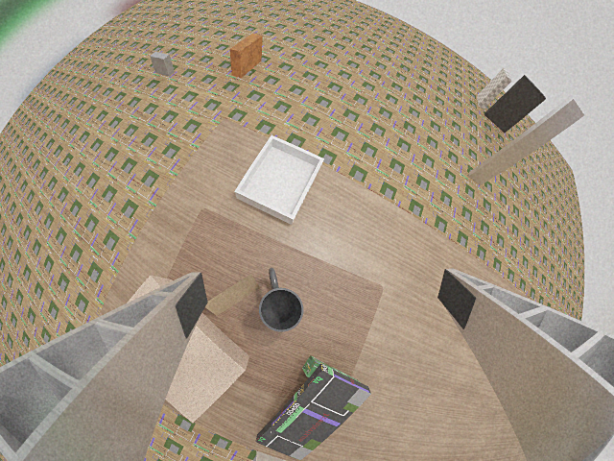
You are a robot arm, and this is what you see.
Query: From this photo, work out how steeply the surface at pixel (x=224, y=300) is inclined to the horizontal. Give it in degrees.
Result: approximately 65°
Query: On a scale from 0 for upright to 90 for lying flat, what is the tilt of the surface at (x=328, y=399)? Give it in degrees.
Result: approximately 73°
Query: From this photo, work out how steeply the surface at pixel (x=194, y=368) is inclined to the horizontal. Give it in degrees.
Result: approximately 0°
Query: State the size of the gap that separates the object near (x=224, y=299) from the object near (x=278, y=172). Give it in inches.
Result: approximately 5 inches
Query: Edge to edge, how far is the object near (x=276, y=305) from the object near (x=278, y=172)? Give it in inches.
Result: approximately 4 inches
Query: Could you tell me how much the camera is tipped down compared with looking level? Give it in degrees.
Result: approximately 72°
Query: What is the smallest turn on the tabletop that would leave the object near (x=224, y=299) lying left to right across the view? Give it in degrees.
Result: approximately 35°
